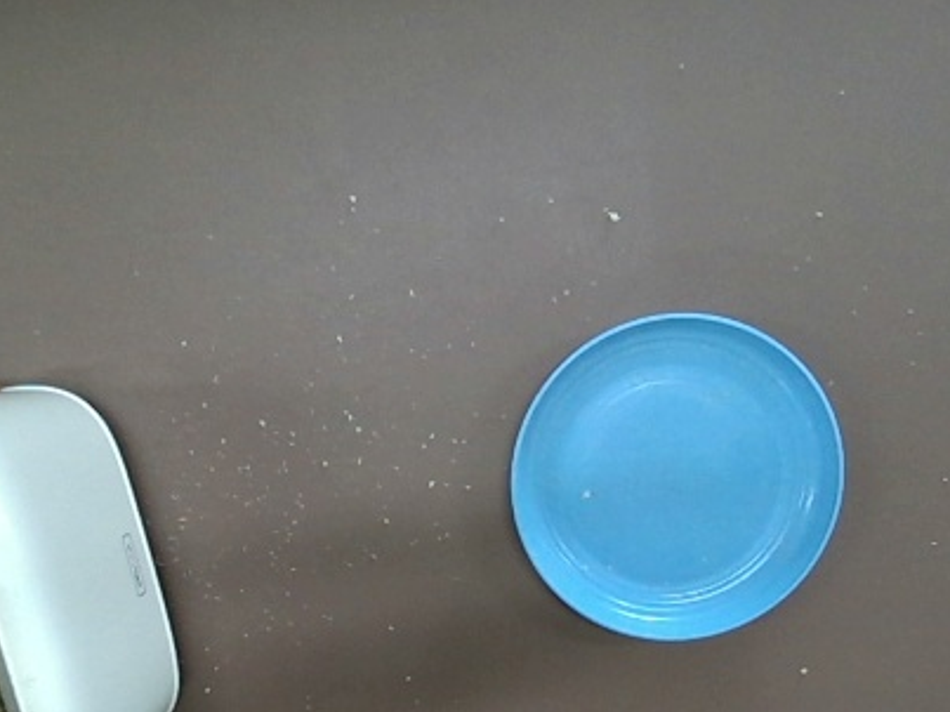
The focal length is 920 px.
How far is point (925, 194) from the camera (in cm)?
53.8
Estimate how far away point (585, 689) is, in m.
0.591
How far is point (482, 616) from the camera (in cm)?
58.4
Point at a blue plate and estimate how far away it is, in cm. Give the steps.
Pixel: (677, 456)
Endpoints: (512, 477), (842, 477)
Span in pixels = 842 - 512 = 330 px
Physical span ~ 19.7 cm
Depth = focal length * physical span / span in pixels = 920 * 19.7 / 330 = 54.9 cm
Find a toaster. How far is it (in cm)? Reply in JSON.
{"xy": [1, 484], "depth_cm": 41.9}
